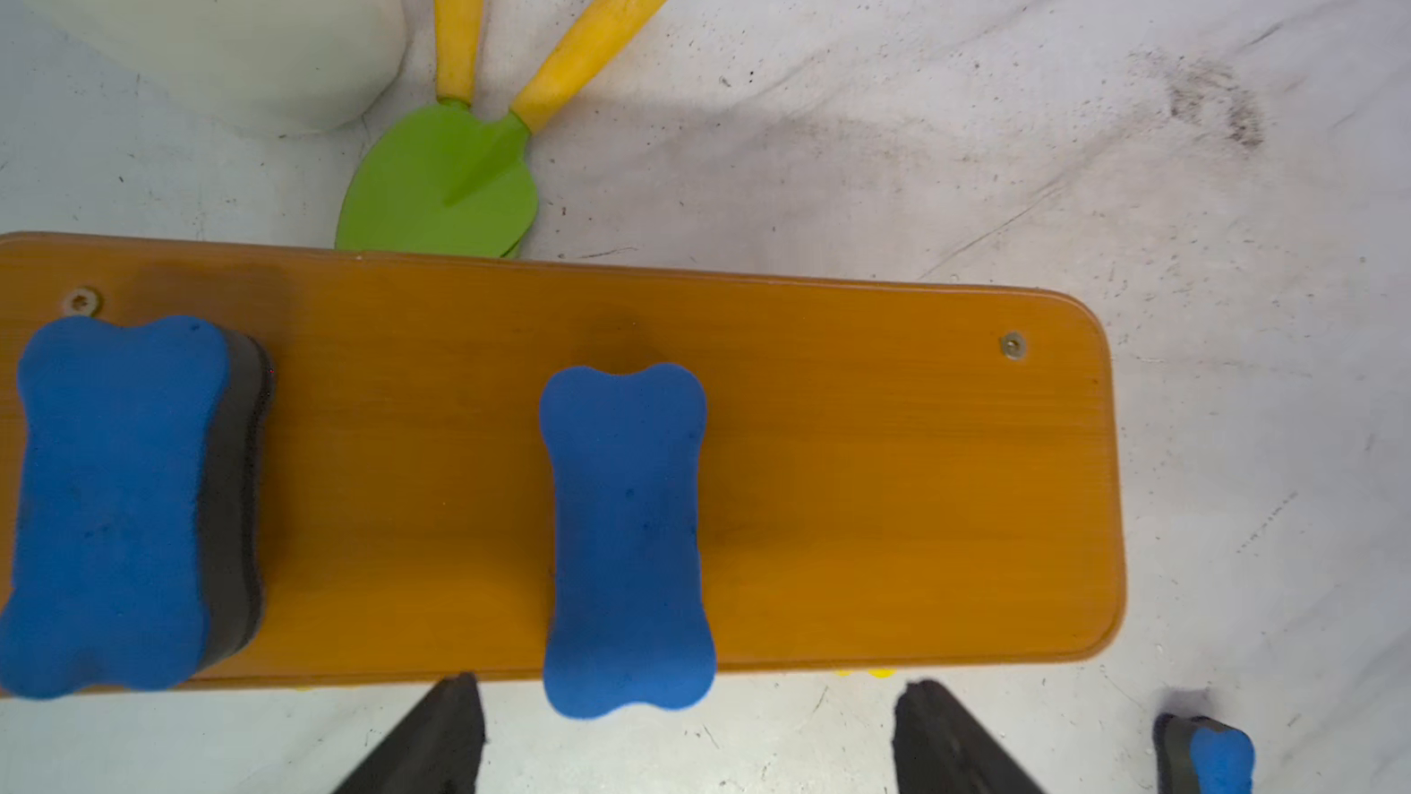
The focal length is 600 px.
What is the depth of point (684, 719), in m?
0.28
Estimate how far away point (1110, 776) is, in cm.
31.0
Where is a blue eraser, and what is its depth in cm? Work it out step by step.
Location: (630, 646)
Opposite edges: (556, 543), (696, 538)
Size in the image = √((696 - 556)² + (543 - 538)²) = 140 px
True size ≈ 3.0 cm
Depth = focal length · true size / size in the image = 600 · 3.0 / 140 = 12.9 cm
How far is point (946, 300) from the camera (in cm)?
17.1
